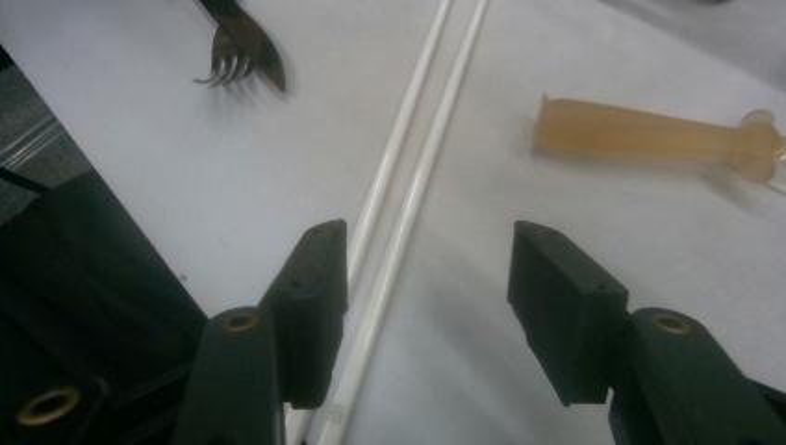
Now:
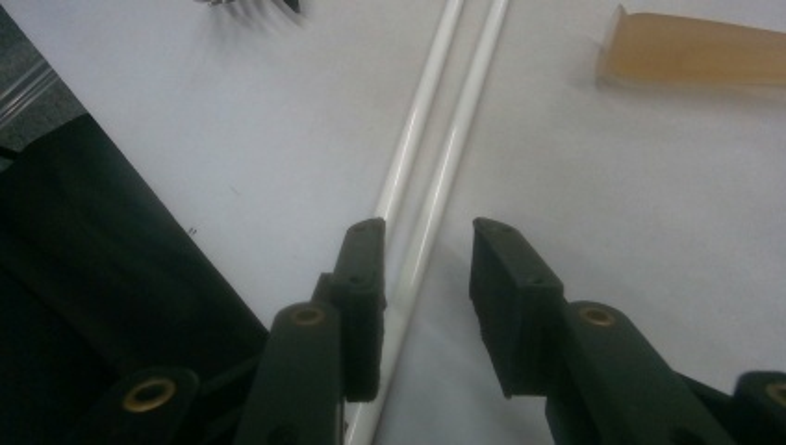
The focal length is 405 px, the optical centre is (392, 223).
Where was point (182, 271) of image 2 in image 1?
[171, 316]
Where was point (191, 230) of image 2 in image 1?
[183, 277]
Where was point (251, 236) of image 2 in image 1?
[234, 282]
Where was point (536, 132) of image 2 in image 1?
[482, 193]
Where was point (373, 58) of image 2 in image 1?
[346, 130]
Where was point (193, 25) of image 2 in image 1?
[195, 99]
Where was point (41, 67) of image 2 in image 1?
[48, 122]
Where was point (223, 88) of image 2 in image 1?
[217, 153]
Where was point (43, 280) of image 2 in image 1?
[39, 325]
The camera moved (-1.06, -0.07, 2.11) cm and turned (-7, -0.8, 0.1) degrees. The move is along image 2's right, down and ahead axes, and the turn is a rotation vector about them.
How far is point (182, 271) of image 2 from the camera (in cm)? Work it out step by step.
Match in image 1: (171, 316)
Lens distortion: small
Corrected for the turn = (171, 316) rotated by (7, 0.8, -0.1) degrees = (183, 265)
Disparity in y = 265 − 271 = -6 px, too small to triangulate
Estimated depth ≈ 20.4 cm
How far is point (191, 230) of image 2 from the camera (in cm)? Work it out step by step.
Match in image 1: (183, 277)
Lens distortion: small
Corrected for the turn = (183, 277) rotated by (7, 0.8, -0.1) degrees = (192, 227)
Disparity in y = 227 − 230 = -3 px, too small to triangulate
Estimated depth ≈ 14.0 cm
